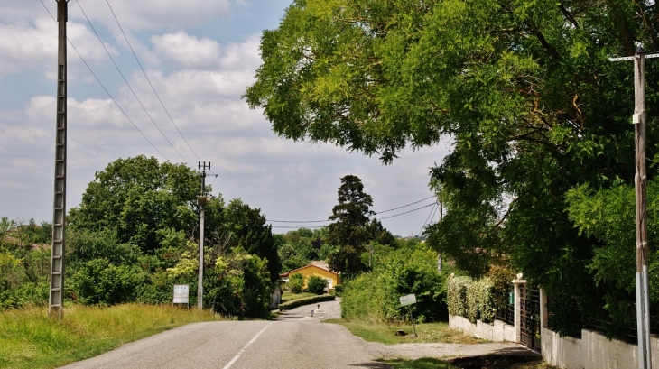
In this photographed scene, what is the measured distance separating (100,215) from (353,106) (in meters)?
63.4

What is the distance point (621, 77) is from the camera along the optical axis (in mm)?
12680

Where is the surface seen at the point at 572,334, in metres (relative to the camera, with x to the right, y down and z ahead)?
(5.60, 3.45, 16.98)

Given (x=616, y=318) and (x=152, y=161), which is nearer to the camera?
(x=616, y=318)

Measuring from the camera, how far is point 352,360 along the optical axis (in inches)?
687

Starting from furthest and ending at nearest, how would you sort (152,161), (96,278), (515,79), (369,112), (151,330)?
1. (152,161)
2. (96,278)
3. (151,330)
4. (369,112)
5. (515,79)

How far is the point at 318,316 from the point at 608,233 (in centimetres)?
6671

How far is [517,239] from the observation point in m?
14.6

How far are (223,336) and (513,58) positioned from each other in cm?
1526

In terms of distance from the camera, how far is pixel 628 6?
1198 cm

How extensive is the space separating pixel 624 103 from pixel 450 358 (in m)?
10.3

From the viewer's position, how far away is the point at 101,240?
64.0 m

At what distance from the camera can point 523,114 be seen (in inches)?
477

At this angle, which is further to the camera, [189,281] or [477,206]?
[189,281]

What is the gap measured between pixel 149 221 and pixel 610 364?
63072 mm

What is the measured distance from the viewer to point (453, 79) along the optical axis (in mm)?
12133

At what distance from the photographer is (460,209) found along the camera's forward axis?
17.1 m

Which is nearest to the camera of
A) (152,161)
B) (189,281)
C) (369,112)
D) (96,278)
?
(369,112)

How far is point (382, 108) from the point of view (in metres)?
13.2

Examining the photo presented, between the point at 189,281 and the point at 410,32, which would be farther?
the point at 189,281

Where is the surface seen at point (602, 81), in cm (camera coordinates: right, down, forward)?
(475, -179, 1284)

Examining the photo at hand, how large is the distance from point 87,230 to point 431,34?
60189 mm

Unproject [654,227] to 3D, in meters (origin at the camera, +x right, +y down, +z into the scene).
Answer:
(4.83, 0.65, 10.98)
